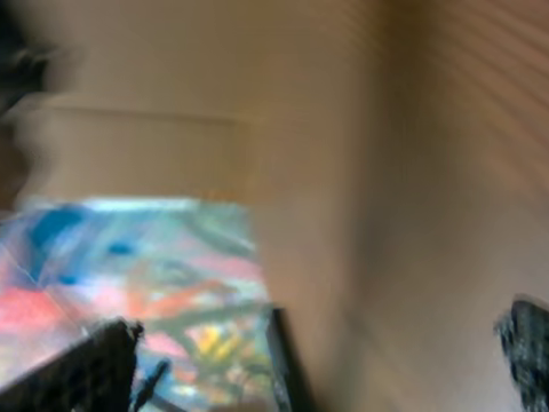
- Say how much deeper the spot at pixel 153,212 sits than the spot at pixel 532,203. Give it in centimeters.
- 70.4 centimeters
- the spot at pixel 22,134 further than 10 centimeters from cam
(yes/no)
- yes
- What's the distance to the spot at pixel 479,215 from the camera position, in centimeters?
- 21.1 centimeters
